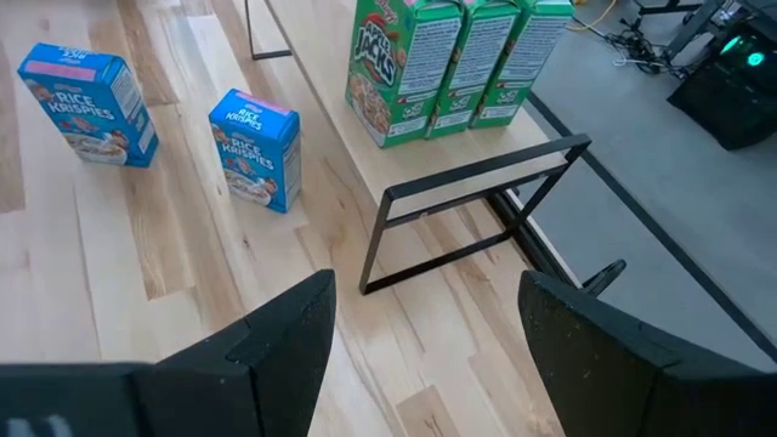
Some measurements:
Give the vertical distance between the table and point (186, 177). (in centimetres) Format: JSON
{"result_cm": 0.0}
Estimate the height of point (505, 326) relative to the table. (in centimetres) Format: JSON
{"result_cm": 0.0}
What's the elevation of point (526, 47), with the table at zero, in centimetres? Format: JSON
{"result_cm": 23.5}
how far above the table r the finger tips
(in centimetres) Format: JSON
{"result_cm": 29.4}
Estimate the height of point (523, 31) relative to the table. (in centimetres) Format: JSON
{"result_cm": 24.7}
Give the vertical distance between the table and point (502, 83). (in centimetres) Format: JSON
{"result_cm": 20.0}
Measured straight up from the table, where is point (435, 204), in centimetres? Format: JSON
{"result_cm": 14.3}
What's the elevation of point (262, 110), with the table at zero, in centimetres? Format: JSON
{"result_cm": 12.3}
